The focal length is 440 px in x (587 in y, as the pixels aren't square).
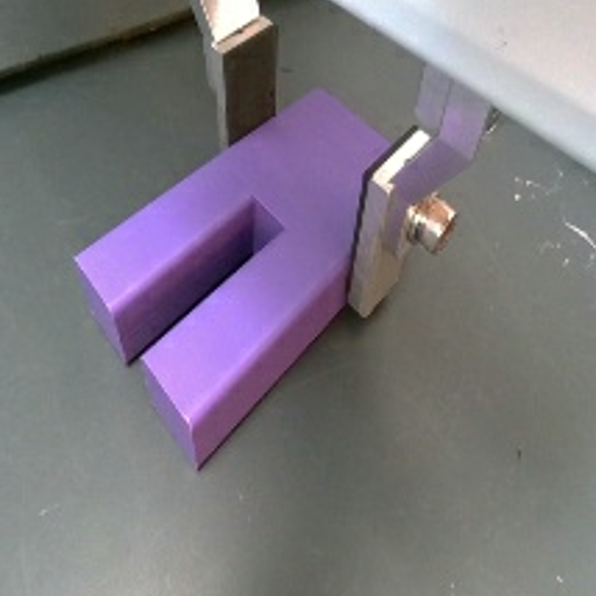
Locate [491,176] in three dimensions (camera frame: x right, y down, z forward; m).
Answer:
(0.080, -0.037, 0.184)

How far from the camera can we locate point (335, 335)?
13.8 cm

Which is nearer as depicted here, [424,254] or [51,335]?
[51,335]

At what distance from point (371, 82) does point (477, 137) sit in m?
0.124

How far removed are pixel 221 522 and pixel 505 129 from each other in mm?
178

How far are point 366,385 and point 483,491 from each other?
0.037m

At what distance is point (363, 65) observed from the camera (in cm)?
21.8

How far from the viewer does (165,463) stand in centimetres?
11.2

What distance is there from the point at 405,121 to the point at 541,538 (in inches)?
5.37

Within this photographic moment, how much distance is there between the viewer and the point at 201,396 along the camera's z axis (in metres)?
0.107

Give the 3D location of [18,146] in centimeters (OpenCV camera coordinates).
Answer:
(-11.1, -4.5, 16.6)

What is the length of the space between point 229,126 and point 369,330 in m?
0.074

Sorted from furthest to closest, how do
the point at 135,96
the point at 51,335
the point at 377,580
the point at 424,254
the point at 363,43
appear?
the point at 363,43
the point at 135,96
the point at 424,254
the point at 51,335
the point at 377,580

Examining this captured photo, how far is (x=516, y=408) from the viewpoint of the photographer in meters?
0.132

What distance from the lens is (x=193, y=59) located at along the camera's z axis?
0.677 ft

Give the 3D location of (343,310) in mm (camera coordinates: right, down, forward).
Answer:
(15, 3, 143)

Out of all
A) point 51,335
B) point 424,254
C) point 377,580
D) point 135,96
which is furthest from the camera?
point 135,96

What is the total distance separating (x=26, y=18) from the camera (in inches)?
7.01

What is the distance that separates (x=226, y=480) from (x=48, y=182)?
11.1 centimetres

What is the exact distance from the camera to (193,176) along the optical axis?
142 millimetres

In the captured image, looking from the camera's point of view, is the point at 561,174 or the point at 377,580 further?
the point at 561,174

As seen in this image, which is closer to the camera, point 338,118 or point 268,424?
point 268,424

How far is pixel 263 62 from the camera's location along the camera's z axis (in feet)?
0.494
